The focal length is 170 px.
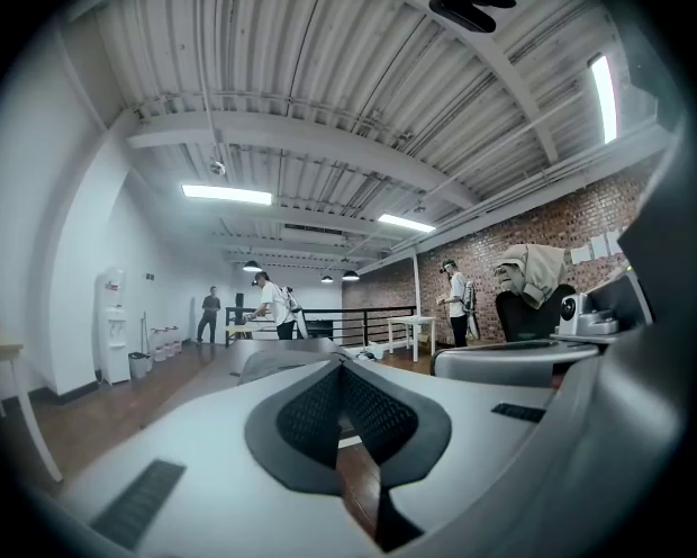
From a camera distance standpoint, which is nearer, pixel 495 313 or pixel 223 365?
pixel 223 365

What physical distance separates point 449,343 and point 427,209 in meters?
2.990

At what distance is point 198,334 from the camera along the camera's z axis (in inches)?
120.05

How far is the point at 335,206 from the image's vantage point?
126.48 inches

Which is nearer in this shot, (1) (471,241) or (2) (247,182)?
(2) (247,182)

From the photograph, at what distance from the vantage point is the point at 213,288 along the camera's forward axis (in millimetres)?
3577

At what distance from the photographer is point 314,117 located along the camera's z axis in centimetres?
134.8

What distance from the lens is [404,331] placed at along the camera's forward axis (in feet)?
15.483

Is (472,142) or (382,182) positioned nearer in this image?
(472,142)

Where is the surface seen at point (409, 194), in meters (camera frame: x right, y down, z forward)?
(1.124, -1.531, 2.781)

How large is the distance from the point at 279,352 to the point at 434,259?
13.779ft

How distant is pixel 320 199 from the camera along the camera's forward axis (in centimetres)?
295.4

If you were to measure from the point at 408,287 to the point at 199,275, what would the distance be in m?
5.693

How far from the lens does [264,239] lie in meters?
4.534

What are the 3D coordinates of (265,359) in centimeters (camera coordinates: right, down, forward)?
(-29.6, 29.5, 54.4)

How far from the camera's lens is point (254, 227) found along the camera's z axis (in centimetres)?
388.4

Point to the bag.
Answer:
(279,356)

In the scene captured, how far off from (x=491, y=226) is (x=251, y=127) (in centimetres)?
409.2
